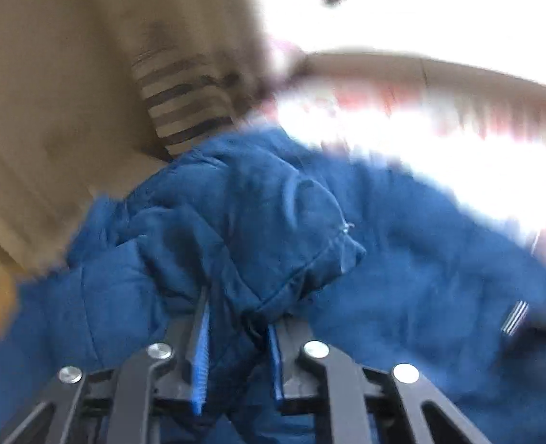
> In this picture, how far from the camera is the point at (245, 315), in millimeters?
I'd say 112 millimeters.
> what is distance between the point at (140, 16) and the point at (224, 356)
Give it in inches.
About 31.2 inches apart.
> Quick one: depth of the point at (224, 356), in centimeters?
Its depth is about 11.6 centimeters.
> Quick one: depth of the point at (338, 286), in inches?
5.9 inches.
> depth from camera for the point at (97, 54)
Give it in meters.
The point at (97, 54) sits about 0.741 meters away.
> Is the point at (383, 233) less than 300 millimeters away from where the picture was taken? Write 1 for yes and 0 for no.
1
